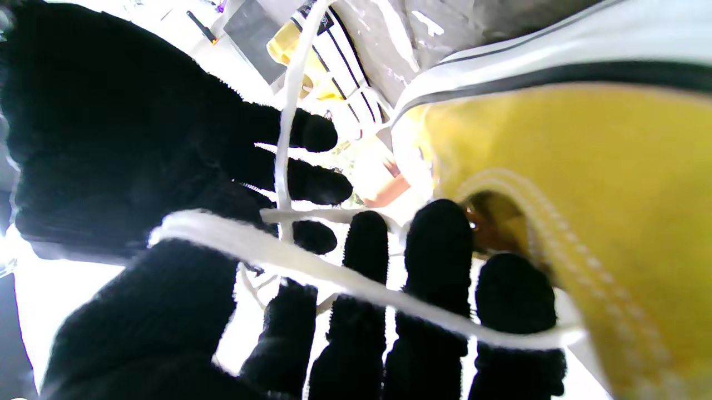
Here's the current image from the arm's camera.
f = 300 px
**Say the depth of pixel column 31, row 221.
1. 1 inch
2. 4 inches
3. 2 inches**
2.

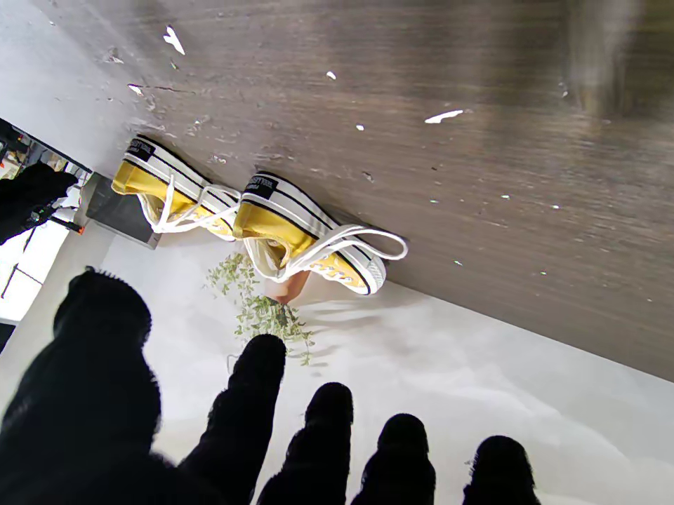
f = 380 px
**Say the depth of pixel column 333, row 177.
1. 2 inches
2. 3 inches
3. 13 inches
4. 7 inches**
3.

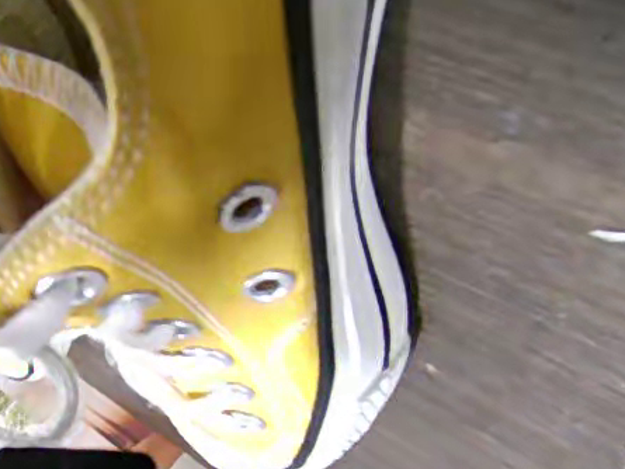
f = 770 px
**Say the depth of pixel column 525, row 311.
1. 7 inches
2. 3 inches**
1.

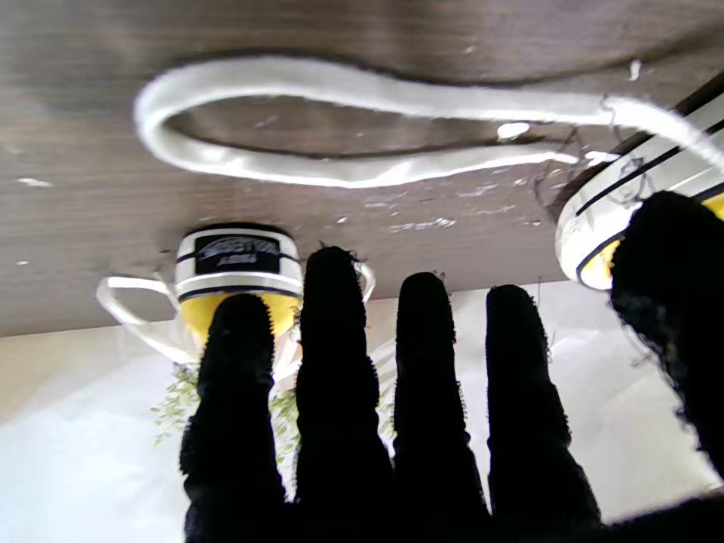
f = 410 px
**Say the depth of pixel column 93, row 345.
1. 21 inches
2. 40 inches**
1.

